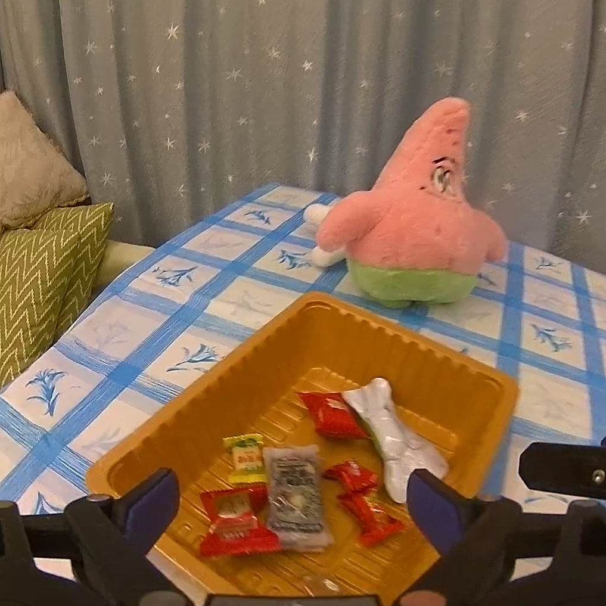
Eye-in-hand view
Which object has less sideways clearance from the picture's left border, the yellow-green candy near x=246, y=460 or the silver wrapper?
[A] the yellow-green candy
[B] the silver wrapper
[A]

If this photo were rotated 90 degrees counterclockwise, would the yellow-green candy near x=246, y=460 end up below or above the silver wrapper?
[A] above
[B] below
[B]

To put the orange plastic tray near x=210, y=395 dead centre, is aiming the camera a bit more to the right the correct fix?
[A] yes
[B] no
[B]

